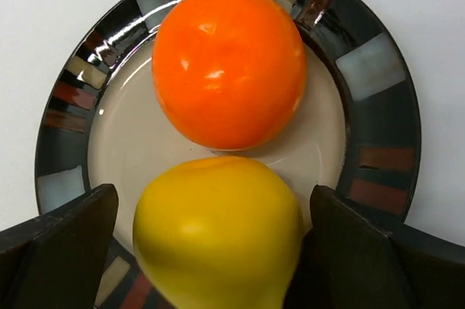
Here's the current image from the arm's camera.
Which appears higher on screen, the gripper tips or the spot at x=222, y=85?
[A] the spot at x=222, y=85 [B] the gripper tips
A
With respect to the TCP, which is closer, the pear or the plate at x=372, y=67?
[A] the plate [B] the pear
B
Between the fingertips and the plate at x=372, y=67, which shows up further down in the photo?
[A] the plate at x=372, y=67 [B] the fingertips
B
